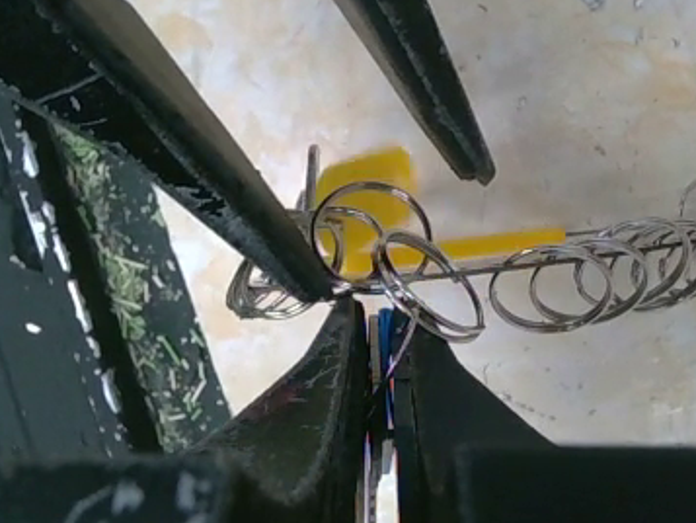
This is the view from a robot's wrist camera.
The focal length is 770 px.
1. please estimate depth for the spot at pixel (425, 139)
24.6 centimetres
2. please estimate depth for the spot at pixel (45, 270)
29.4 centimetres
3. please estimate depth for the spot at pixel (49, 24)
8.7 centimetres
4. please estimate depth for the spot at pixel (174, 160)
10.5 centimetres
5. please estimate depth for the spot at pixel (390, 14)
10.3 centimetres
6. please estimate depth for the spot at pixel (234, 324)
27.5 centimetres
